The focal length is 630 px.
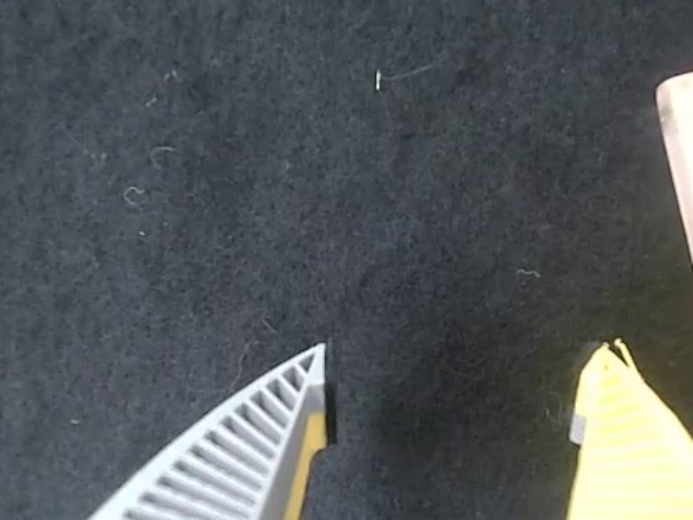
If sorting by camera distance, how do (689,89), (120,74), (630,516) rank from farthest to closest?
(120,74) > (689,89) > (630,516)

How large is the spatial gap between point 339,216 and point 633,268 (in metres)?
0.064

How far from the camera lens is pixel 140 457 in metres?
0.149

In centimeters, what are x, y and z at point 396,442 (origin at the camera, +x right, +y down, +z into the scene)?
(1.1, 4.1, 14.0)

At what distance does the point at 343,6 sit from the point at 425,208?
4.9 cm

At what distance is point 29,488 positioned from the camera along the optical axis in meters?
0.153

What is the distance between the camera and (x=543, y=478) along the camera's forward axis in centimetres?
13.5

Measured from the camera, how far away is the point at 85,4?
153mm

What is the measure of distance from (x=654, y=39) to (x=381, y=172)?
6.4cm

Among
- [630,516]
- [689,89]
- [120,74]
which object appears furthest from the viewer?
[120,74]

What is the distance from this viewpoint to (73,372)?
0.152 metres

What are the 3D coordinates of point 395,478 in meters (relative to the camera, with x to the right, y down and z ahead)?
(0.011, 0.049, 0.140)

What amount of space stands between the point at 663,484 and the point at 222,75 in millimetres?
120

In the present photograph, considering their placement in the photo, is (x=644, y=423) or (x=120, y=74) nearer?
(x=644, y=423)

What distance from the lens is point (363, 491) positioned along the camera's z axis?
0.141 meters

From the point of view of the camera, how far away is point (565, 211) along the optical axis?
136mm

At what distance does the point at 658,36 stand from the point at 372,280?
80 mm

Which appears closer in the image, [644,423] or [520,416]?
[644,423]

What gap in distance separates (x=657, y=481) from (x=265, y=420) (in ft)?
0.200

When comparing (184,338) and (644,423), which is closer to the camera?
(644,423)

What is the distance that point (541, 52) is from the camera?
137 mm

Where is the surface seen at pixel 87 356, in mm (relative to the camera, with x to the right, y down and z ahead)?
(-61, 23, 152)

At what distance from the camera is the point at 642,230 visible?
133 mm
